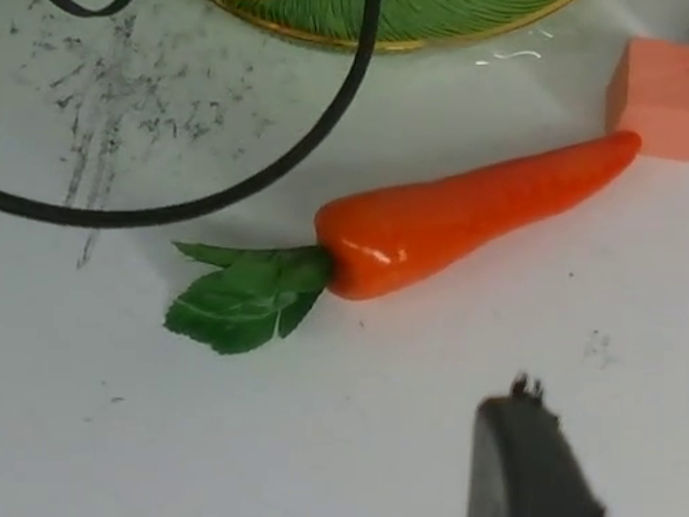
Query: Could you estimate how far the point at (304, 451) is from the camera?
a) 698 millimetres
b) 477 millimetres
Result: b
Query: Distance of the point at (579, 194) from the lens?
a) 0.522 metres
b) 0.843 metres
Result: a
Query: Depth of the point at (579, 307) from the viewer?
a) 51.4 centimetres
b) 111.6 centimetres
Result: a
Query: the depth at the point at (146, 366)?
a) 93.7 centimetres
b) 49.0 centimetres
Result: b
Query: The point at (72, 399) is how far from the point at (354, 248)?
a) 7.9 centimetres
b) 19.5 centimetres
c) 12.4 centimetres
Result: c
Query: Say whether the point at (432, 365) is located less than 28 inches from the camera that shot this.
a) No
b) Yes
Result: b
